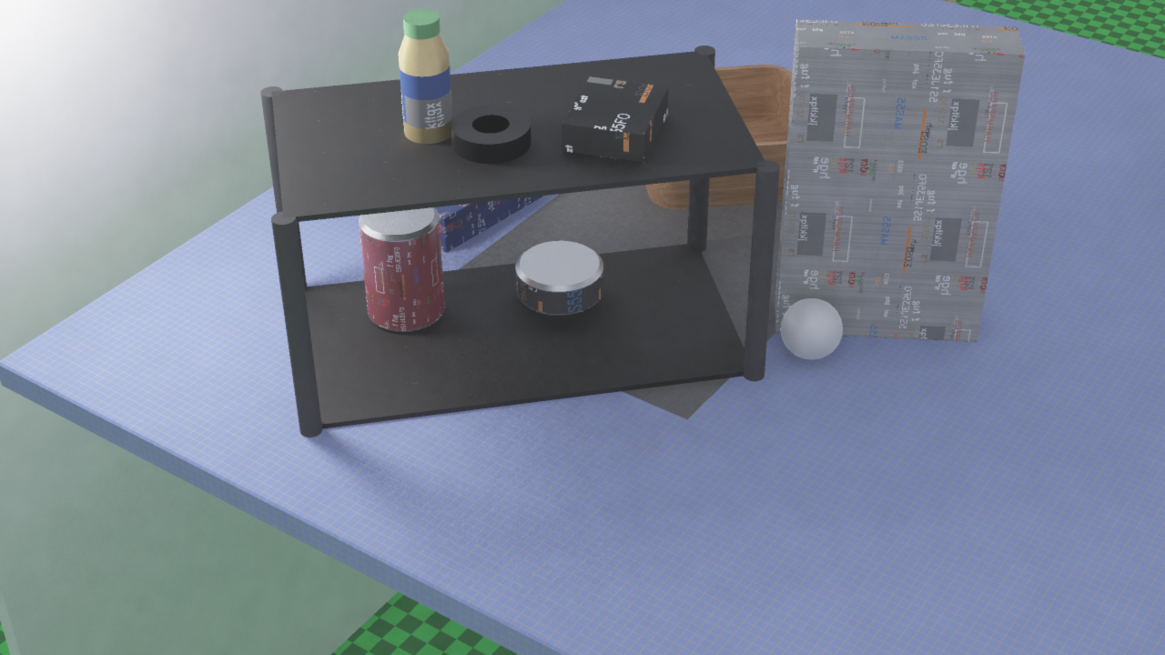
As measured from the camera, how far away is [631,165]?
1.42 m

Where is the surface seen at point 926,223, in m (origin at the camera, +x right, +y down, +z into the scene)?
(0.309, -0.093, 1.517)

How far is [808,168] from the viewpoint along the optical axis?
1.49 metres

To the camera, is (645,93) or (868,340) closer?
(645,93)

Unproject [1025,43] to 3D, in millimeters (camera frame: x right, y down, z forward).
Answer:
(544, -349, 2081)

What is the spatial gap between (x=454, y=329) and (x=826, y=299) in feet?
1.15

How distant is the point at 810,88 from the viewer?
56.98 inches

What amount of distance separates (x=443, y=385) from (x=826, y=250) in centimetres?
36.9

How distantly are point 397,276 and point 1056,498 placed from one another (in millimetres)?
613

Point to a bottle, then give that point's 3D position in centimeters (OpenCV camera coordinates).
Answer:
(425,79), at (-13.1, -20.7, 141.7)

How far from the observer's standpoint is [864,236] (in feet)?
5.02

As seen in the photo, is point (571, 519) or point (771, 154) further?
point (771, 154)

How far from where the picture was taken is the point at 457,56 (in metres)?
2.18

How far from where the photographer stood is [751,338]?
151.8 centimetres

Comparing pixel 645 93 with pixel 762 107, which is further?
pixel 762 107

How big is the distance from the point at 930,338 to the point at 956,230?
4.81 inches

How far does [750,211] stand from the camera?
1776mm

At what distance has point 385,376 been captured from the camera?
5.071 feet
